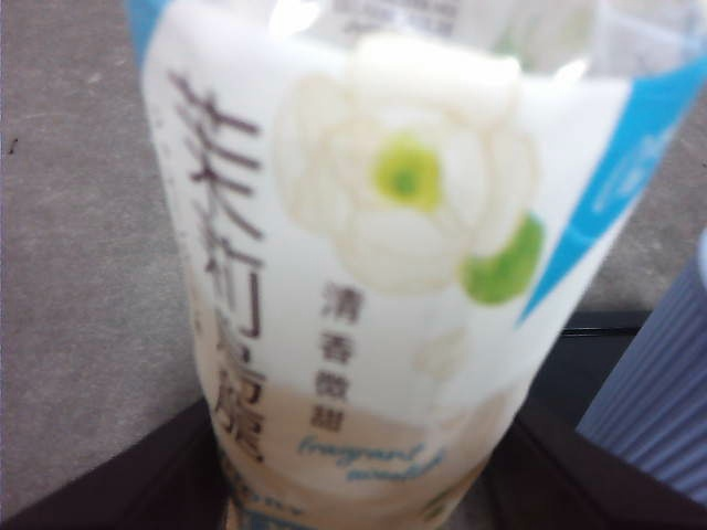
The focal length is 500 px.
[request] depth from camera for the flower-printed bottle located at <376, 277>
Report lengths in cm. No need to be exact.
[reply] 5 cm
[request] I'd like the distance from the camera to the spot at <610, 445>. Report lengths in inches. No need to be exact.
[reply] 6 in
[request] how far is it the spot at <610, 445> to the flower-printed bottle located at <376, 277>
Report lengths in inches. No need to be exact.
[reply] 5 in
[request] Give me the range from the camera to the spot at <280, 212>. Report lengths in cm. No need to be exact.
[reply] 5 cm
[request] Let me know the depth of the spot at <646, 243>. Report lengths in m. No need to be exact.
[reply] 0.31 m
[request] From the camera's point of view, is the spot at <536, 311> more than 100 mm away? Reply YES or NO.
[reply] NO
